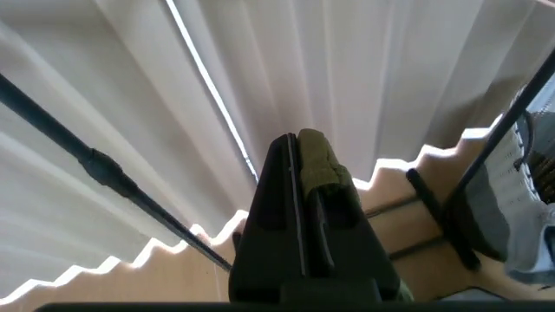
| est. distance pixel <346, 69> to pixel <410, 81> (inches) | 8.4 |
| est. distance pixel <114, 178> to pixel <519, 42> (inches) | 38.9 |
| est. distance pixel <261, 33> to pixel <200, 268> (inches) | 34.6 |
